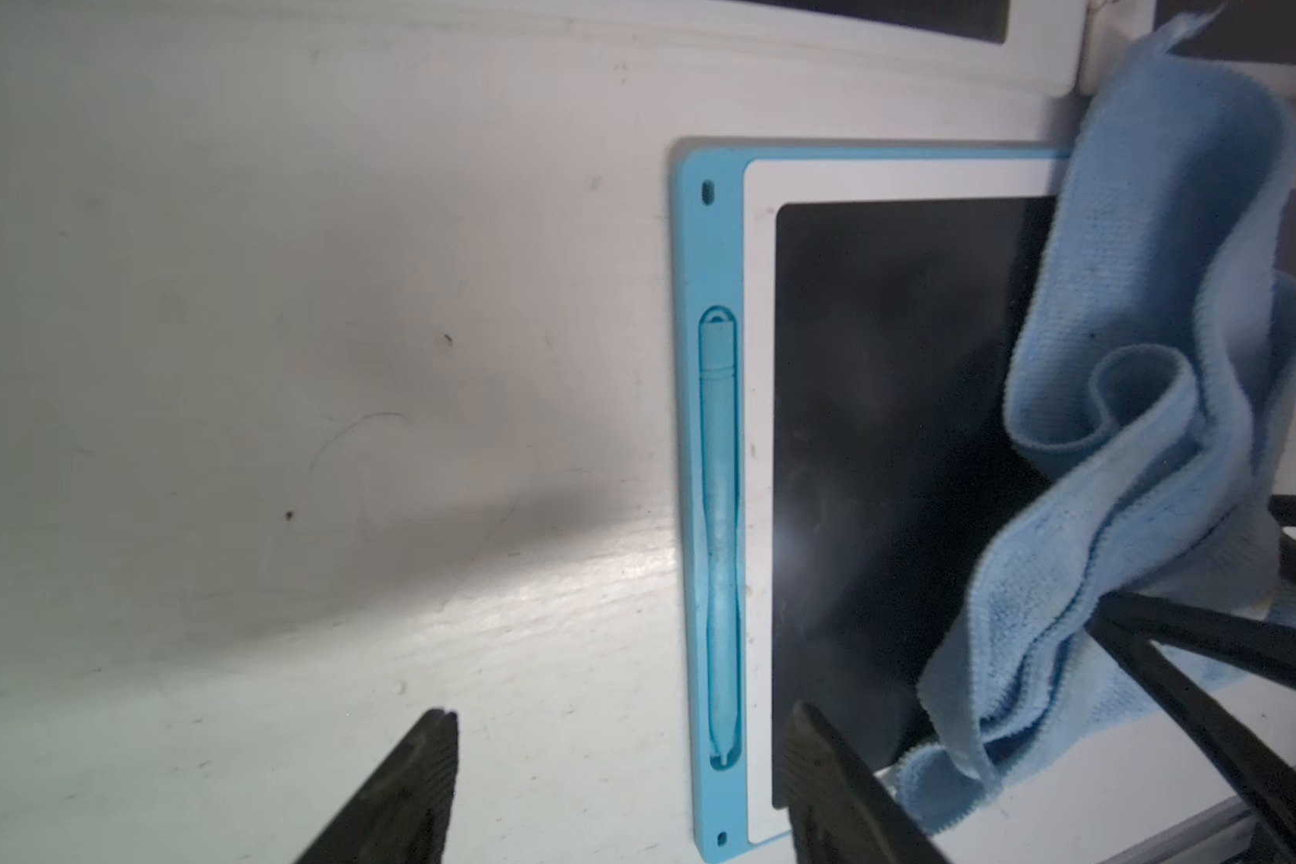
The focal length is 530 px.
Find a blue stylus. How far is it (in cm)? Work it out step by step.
Position in the image: (718, 542)
Edges: (717, 306), (724, 770)
Size in the image = sqrt((724 - 717)**2 + (770 - 306)**2) = 464 px
Real size ~ 12.8 cm
Depth = focal length * real size / size in the image = 530 * 12.8 / 464 = 14.6 cm
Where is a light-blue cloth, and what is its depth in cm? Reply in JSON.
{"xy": [1149, 298], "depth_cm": 16.1}
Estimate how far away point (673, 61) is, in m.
0.11
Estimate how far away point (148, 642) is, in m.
0.11
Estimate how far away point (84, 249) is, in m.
0.09
